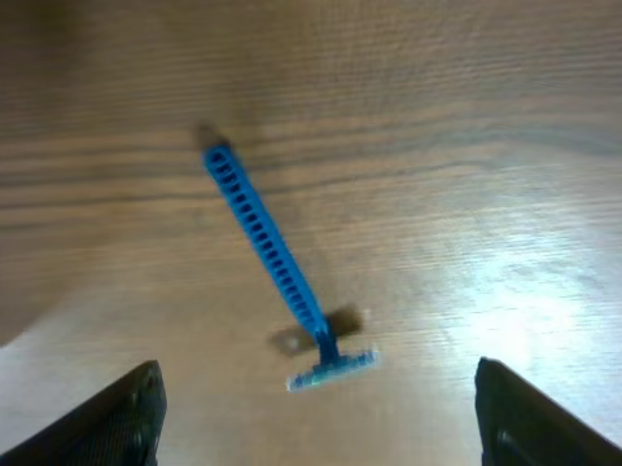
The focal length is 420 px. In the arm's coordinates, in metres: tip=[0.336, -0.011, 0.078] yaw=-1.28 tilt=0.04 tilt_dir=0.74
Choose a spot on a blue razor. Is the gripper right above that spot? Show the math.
Blue razor: at (337, 364)
Spot straight below the gripper: (314, 232)
Gap right in the picture: about 0.010 m
Gap up in the picture: about -0.059 m
Picture right, in the arm's axes = (cos(yaw), sin(yaw)) = (cos(-1.28), sin(-1.28)) = (0.287, -0.958)
Picture up, in the arm's axes = (-sin(yaw), cos(yaw)) = (0.958, 0.287)
Move = gap right * picture right + gap up * picture up = 0.010 * (0.287, -0.958) + (-0.059) * (0.958, 0.287) = (-0.054, -0.027) m
Target = tip + move = (0.336, -0.011) + (-0.054, -0.027) = (0.282, -0.038) m
Distance to move = sqrt((-0.054)^2 + (-0.027)^2) = 0.060 m
Lined up (within 0.02 m)? 0.060 >= 0.02, so no
